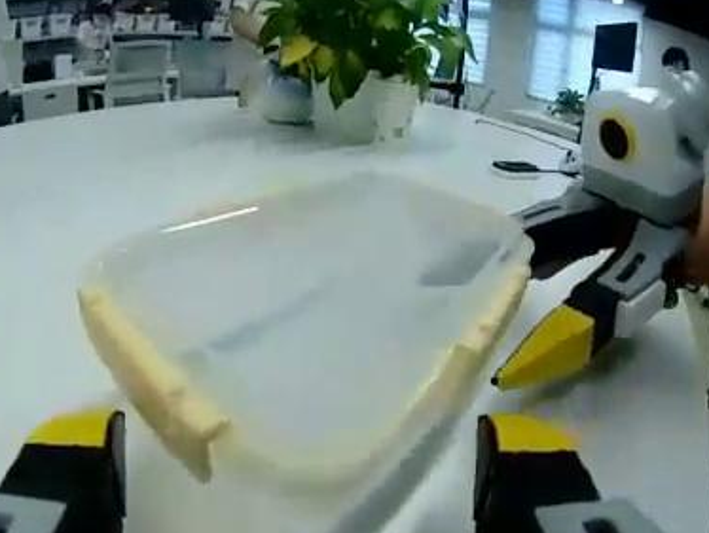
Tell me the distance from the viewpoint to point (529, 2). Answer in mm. 4327 millimeters.
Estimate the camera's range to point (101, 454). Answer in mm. 71 millimeters.
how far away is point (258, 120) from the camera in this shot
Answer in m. 0.776 meters.
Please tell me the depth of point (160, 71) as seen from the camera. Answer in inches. 90.5 inches.
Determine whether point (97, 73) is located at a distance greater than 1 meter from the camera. Yes.
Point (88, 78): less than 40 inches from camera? No.
